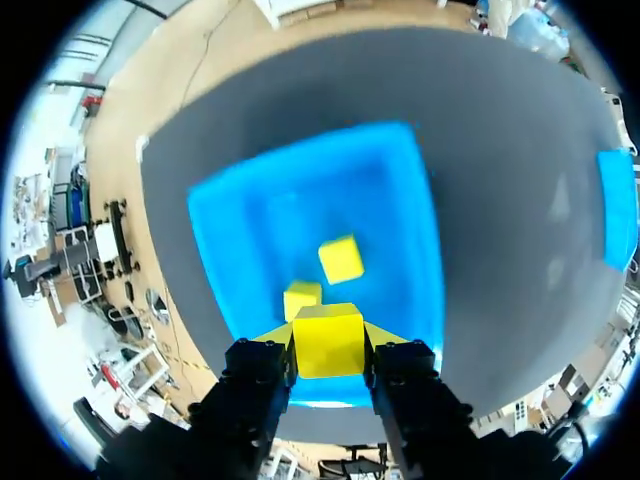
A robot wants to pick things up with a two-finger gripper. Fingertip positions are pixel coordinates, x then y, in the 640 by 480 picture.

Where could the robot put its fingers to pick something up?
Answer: [[307, 244], [376, 246]]

